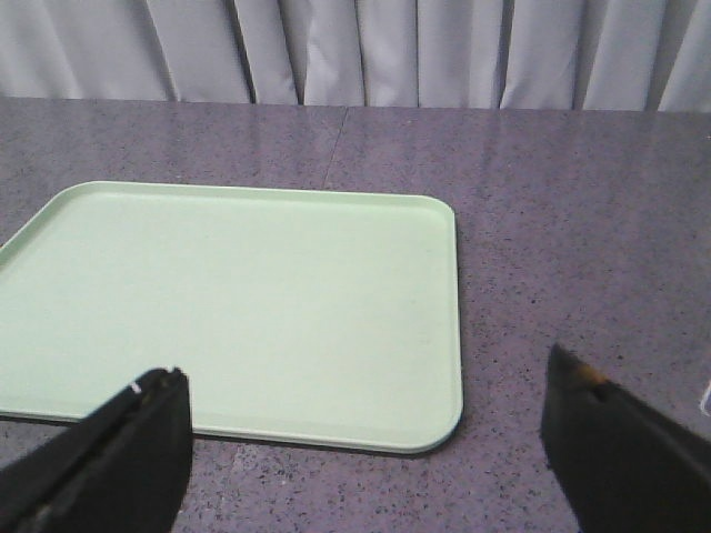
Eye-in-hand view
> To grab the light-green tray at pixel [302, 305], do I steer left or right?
Left!
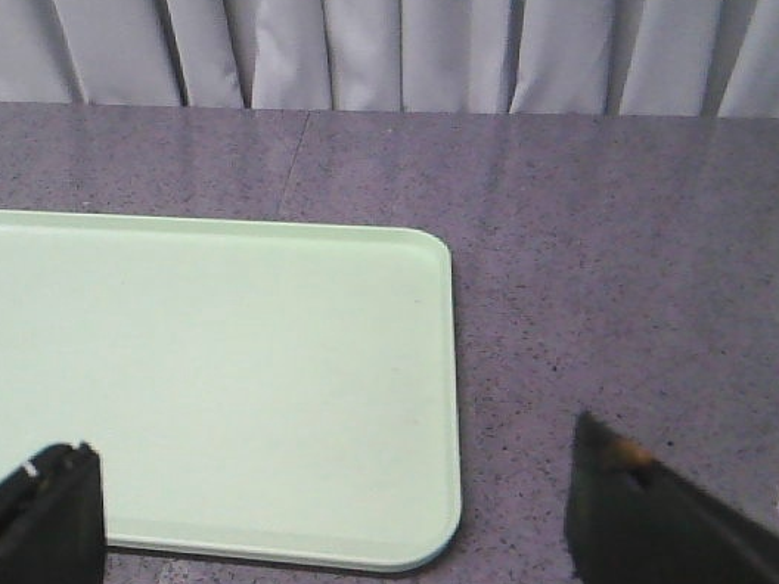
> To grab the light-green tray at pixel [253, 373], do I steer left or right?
Left!
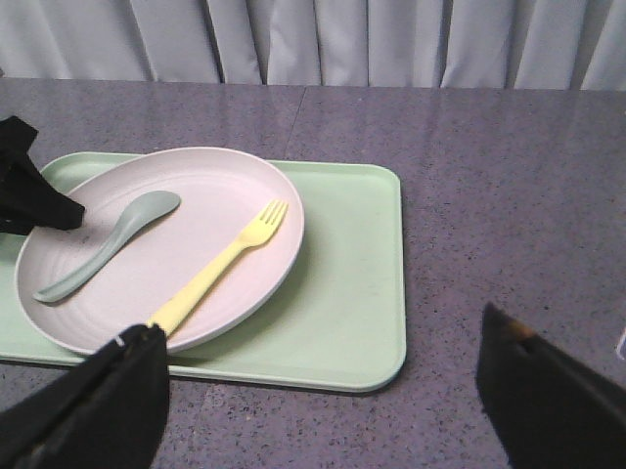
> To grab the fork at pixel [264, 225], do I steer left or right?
Left!
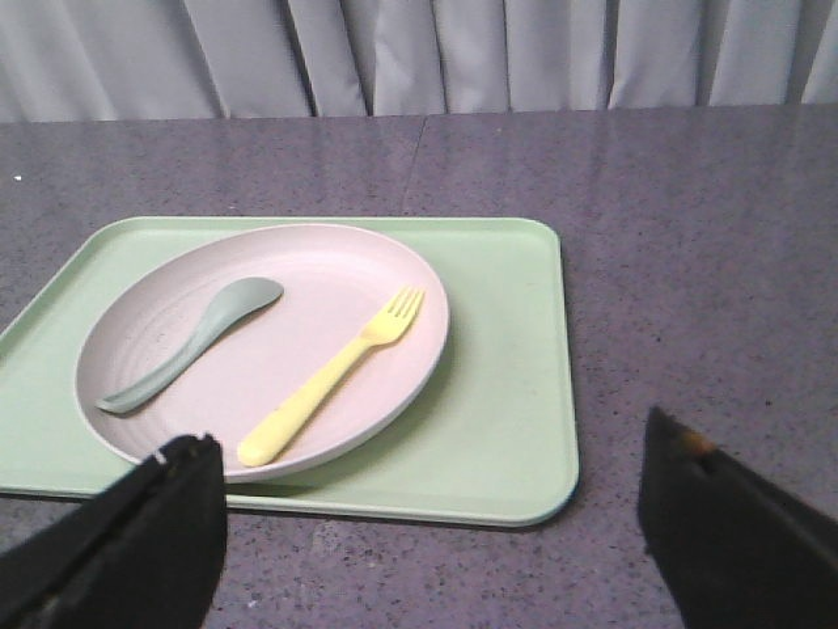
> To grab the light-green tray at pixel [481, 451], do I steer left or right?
Right!
